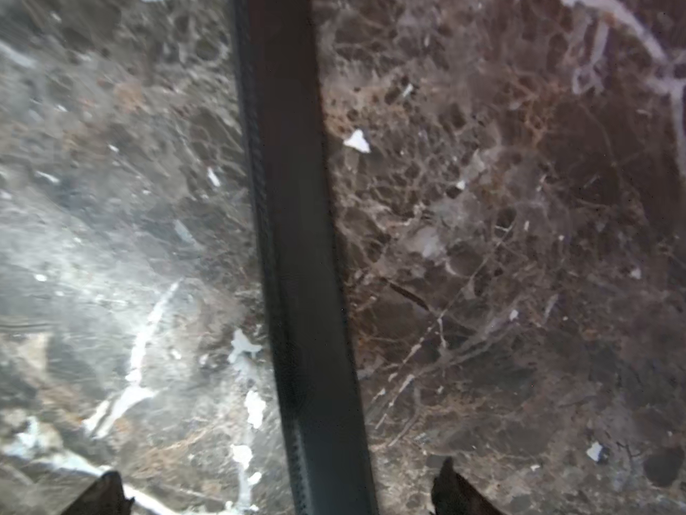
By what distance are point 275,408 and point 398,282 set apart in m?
0.065

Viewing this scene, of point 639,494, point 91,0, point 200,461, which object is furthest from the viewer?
point 639,494

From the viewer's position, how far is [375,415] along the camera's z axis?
0.140 meters

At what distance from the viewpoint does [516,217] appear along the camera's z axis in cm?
14.0

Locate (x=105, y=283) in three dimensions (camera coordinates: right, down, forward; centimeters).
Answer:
(-8.6, 0.9, 11.5)

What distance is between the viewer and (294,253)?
0.127m

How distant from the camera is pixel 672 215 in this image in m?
0.150

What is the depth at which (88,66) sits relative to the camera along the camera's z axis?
0.107 meters

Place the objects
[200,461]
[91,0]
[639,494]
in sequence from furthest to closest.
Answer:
[639,494] → [200,461] → [91,0]

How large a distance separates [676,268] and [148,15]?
20.1 centimetres

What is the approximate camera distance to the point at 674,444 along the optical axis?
0.164 meters

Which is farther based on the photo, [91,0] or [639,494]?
[639,494]

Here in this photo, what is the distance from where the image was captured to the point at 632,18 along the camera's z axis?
13.8cm

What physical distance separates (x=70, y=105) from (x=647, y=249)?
8.14 inches

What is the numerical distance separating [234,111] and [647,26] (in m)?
0.135

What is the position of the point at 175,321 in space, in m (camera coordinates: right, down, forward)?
(-0.062, 0.022, 0.122)

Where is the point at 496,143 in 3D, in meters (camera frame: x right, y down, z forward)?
(0.050, -0.035, 0.136)

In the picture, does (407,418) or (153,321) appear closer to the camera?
(153,321)

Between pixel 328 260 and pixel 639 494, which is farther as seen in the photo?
pixel 639 494

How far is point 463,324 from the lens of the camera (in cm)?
14.2

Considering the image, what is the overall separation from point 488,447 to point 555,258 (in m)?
0.072

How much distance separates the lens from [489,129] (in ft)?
0.441
